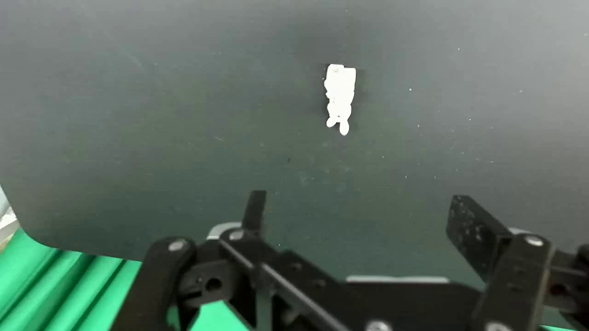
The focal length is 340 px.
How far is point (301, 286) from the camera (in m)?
0.085
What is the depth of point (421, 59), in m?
0.444
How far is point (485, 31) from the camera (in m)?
0.418
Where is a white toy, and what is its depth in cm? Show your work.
Location: (340, 92)
Endpoints: (335, 124), (341, 64)
Span in pixels = √((341 − 335)² + (124 − 64)²) = 60 px
True span ≈ 8.1 cm
Distance from the camera = focal length × true span ÷ span in pixels = 340 × 8.1 ÷ 60 = 45.9 cm
